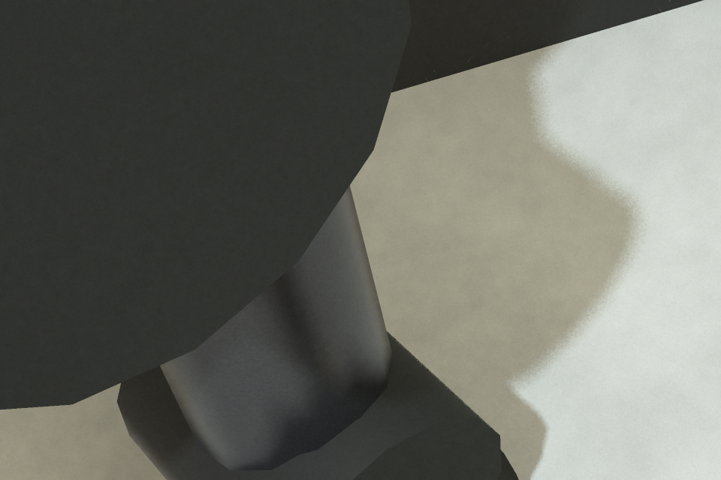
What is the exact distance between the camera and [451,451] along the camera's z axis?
426 millimetres

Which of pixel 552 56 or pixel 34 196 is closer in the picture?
pixel 34 196

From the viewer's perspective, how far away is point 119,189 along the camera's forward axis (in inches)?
6.76

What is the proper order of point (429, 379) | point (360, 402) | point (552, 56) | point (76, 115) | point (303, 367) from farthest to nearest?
point (552, 56) > point (429, 379) > point (360, 402) > point (303, 367) > point (76, 115)

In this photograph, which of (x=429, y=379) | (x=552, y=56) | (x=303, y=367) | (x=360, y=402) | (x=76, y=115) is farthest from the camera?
(x=552, y=56)

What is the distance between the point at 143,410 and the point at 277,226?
0.886 ft

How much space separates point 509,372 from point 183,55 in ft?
1.436

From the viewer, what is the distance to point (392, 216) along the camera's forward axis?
0.650 metres

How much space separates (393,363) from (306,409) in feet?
0.162

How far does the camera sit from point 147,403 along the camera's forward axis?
1.475ft

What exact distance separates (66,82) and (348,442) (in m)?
0.261

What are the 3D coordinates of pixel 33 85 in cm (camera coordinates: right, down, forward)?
(-3.6, -1.7, 15.5)

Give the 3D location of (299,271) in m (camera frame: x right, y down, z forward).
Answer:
(-0.015, 0.008, 0.353)

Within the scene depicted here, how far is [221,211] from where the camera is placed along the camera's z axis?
0.609ft

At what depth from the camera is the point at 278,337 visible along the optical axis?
0.364 meters

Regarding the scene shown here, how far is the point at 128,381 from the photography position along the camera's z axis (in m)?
0.457

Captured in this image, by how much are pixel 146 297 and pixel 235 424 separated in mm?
215

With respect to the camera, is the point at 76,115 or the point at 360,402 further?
the point at 360,402

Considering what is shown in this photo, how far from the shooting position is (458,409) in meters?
0.425

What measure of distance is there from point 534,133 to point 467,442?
0.255m

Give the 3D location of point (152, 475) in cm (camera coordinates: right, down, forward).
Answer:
(-9.0, 10.2, 60.9)

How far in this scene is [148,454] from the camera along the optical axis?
0.468m
